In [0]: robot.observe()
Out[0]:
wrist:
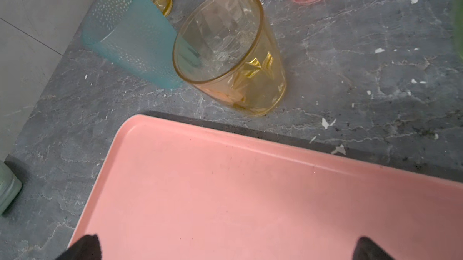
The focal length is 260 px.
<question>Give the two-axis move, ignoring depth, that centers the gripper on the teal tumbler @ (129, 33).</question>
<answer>3.6 inches left and 1.1 inches up, then it's aligned.</answer>
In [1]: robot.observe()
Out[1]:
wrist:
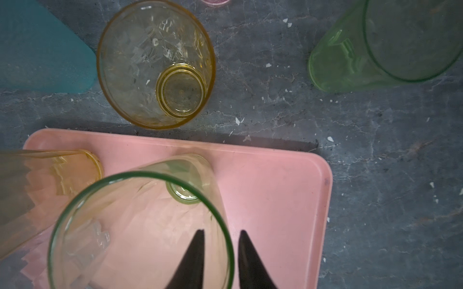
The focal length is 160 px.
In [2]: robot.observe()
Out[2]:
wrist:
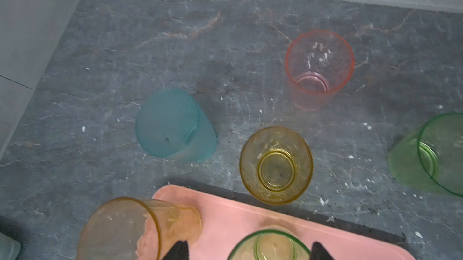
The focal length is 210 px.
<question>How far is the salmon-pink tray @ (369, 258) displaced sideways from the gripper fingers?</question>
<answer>Roughly 6.4 inches right.</answer>
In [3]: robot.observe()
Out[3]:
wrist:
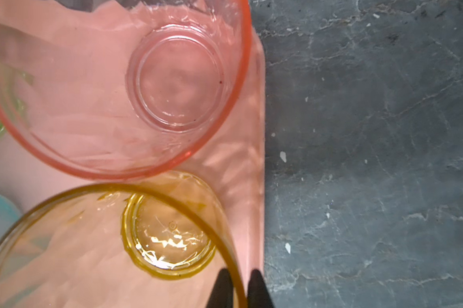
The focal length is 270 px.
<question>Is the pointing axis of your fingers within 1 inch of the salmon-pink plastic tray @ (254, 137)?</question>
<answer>Yes.</answer>
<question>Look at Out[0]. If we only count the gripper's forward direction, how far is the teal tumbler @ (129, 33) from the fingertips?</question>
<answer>7.5 inches from the fingertips.</answer>
